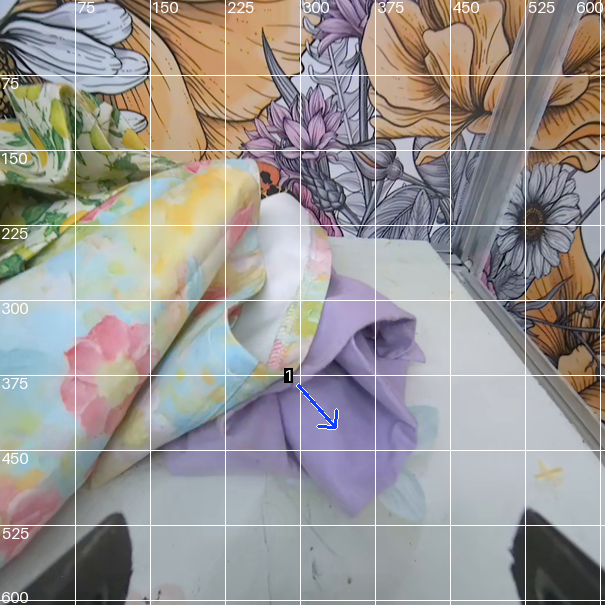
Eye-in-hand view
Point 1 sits 19 centimetres from the camera.
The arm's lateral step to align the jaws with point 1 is 1 centimetre to the right.
